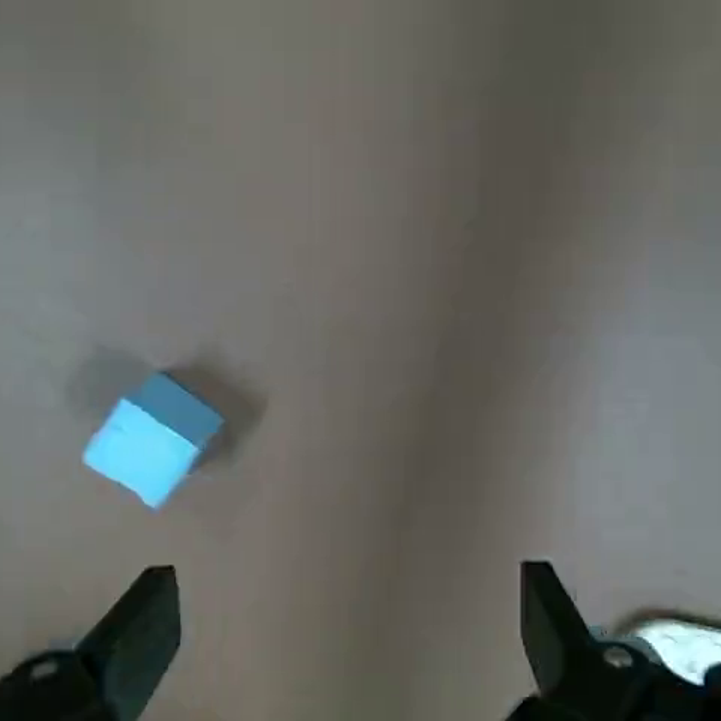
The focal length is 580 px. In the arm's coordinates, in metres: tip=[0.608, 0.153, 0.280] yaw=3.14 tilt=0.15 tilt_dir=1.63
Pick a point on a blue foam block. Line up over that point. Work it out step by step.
Blue foam block: at (159, 428)
Spot straight below the gripper: (372, 337)
Offset right in the picture ≈ -0.137 m
Offset up in the picture ≈ -0.043 m
Picture right, in the arm's axes = (cos(yaw), sin(yaw)) = (cos(3.14), sin(3.14)) = (-1.000, 0.002)
Picture up, in the arm's axes = (-sin(yaw), cos(yaw)) = (-0.002, -1.000)
Move = offset right * picture right + offset up * picture up = -0.137 * (-1.000, 0.002) + (-0.043) * (-0.002, -1.000) = (0.137, 0.043) m
Goal = tip + move = (0.608, 0.153) + (0.137, 0.043) = (0.745, 0.196) m
Distance to move = sqrt(0.137^2 + 0.043^2) = 0.144 m
Lined up to begin with (within 0.02 m)? 0.144 >= 0.02, so no
